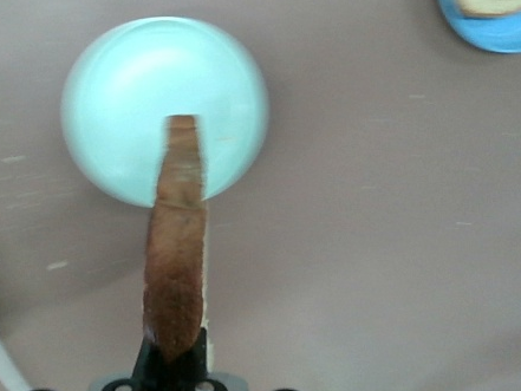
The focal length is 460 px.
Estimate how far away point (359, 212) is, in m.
0.570
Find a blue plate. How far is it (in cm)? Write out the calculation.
Pixel: (154, 69)
Endpoints: (63, 125), (265, 94)
Span in the image = √((265 - 63)² + (125 - 94)²) = 204 px
Physical span ≈ 22.4 cm
Distance = focal length · physical span / span in the image = 460 · 22.4 / 204 = 50.5 cm
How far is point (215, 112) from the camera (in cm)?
50.5
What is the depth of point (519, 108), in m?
0.548
